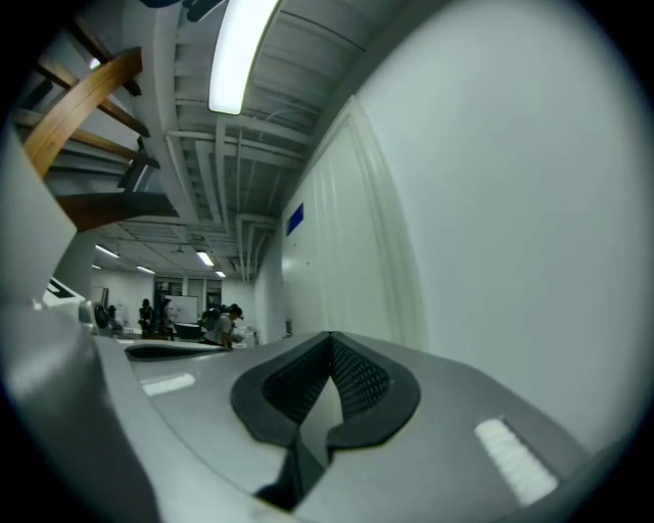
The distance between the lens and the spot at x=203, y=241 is 8.7 feet.
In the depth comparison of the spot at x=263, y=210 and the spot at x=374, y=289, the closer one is the spot at x=374, y=289.
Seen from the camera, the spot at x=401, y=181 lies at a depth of 1.1 feet.
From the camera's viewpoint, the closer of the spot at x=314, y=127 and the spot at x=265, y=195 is the spot at x=314, y=127.
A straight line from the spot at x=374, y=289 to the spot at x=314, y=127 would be 4.1 feet long.
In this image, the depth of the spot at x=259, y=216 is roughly 5.4 feet.
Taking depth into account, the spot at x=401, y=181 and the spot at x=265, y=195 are 5.9 feet apart.
